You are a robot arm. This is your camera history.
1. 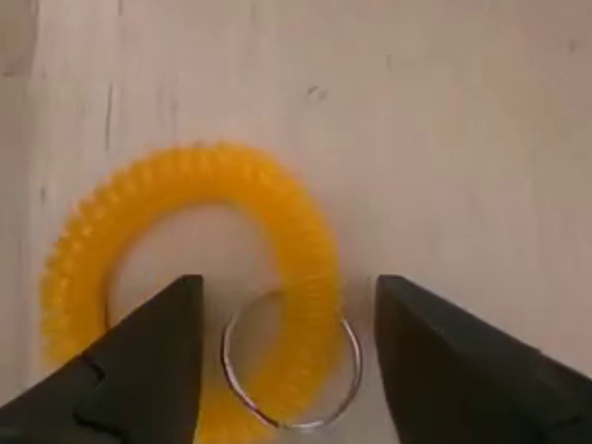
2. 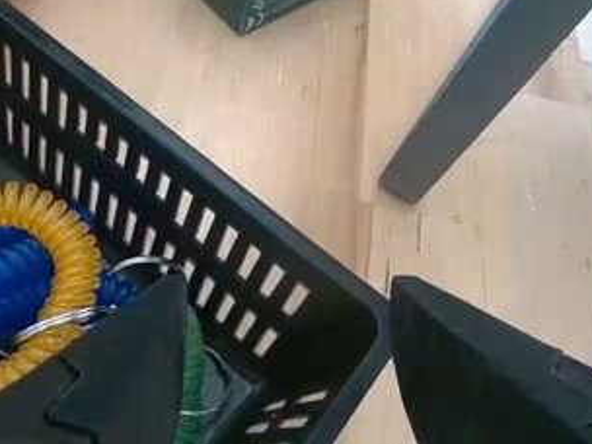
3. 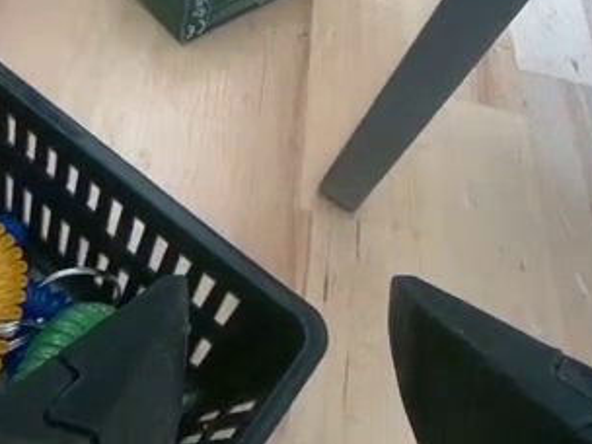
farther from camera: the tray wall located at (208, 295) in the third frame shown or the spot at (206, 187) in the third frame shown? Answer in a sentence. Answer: I'd go with the spot at (206, 187) in the third frame shown.
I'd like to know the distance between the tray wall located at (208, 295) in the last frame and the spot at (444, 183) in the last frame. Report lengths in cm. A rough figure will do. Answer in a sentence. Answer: I get 12 centimeters.
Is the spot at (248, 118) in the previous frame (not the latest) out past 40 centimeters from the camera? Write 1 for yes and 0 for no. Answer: 0
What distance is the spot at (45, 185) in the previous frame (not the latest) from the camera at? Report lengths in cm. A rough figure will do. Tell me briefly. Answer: Looks like 18 centimeters.
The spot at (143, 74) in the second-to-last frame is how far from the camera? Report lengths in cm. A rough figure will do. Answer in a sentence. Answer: I'd say 22 centimeters.
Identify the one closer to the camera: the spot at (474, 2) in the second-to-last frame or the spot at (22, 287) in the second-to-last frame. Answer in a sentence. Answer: I'd say the spot at (22, 287) in the second-to-last frame.
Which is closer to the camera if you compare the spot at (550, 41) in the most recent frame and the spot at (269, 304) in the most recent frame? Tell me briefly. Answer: Closer: the spot at (269, 304) in the most recent frame
